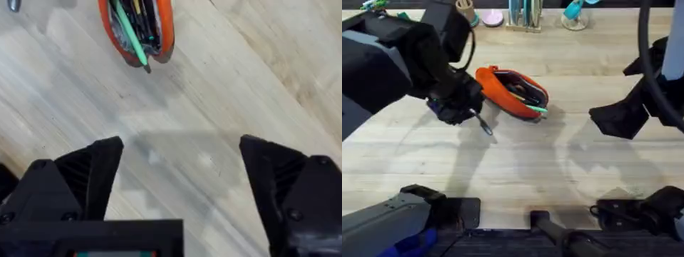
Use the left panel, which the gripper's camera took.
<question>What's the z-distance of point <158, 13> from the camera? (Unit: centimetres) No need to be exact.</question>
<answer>32</answer>
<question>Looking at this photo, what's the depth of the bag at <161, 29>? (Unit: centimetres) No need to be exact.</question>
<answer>33</answer>
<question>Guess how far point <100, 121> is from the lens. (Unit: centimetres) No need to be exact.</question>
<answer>41</answer>
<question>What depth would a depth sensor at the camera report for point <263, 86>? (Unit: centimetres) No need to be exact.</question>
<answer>43</answer>
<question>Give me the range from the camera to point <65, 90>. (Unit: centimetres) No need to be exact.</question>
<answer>40</answer>
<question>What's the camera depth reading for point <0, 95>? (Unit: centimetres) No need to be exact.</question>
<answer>40</answer>
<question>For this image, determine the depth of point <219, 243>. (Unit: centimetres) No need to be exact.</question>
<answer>44</answer>
